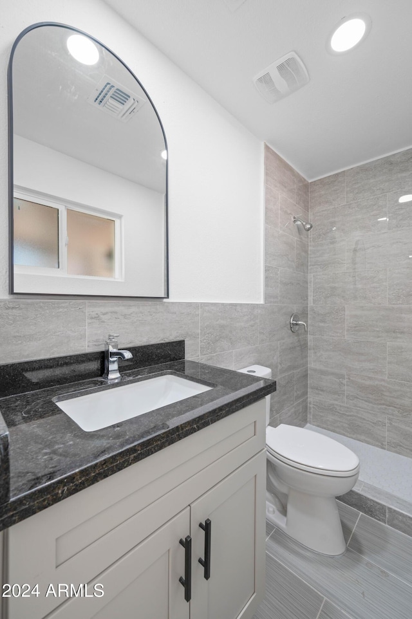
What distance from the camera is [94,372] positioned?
3.29 ft

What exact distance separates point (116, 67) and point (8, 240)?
34.7 inches

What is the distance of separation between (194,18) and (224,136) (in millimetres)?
549

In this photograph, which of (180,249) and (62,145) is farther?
(180,249)

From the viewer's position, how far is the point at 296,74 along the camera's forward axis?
4.48 ft

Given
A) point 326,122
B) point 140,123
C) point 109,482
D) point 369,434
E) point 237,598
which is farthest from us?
point 369,434

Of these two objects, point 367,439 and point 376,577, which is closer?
point 376,577

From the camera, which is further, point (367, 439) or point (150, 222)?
point (367, 439)

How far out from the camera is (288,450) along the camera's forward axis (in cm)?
136

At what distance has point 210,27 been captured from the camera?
1.15m

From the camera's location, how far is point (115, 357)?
1.01 metres

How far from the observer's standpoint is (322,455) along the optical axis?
4.32 ft

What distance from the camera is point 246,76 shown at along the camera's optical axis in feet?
4.56

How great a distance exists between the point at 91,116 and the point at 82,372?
3.30 ft

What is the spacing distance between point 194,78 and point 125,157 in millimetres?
718

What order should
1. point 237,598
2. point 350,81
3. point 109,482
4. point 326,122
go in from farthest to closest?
1. point 326,122
2. point 350,81
3. point 237,598
4. point 109,482

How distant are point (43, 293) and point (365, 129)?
2257mm

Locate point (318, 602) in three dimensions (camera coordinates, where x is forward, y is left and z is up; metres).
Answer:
(1.08, -0.48, -1.23)

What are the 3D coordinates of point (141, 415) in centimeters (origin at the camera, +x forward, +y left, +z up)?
(67, 17, -28)

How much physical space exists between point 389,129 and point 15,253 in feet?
7.83

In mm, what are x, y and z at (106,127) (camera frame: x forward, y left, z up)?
(1063, 412, 756)

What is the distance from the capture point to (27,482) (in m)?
0.41

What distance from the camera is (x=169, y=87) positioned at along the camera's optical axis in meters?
1.29
